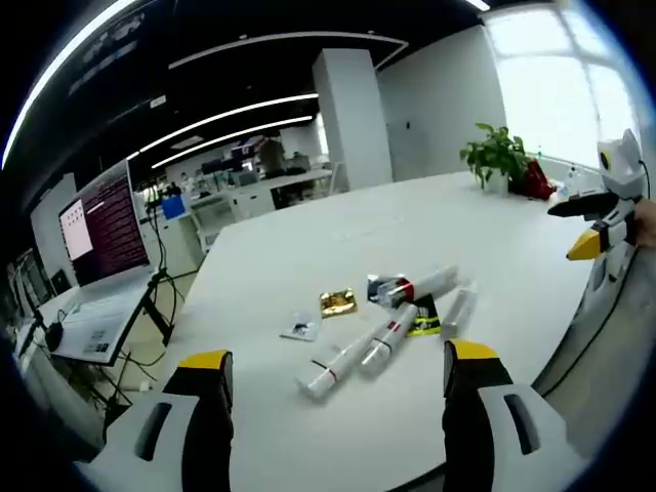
From where this photo was taken, how far away is the spot at <216, 152>?
466.2 centimeters
Estimate the camera's range to the spot at <314, 148>.
532.9 centimeters
how far away is the spot at <281, 299> from the spot at <360, 224>
40.4 centimeters
What's the range from the camera to the spot at <228, 276>?
56.1 centimeters
So how far away from us is the spot at <281, 299> in this picture?
42.8 centimeters
Which of the spot at <360, 224> and the spot at <221, 380> is the camera farther from?
the spot at <360, 224>
The spot at <346, 318>: more than 20 centimeters from the lens or not?
yes
Based on this photo, what's the distance between the spot at <314, 148> and the spot at <228, 276>?
546.3 centimeters
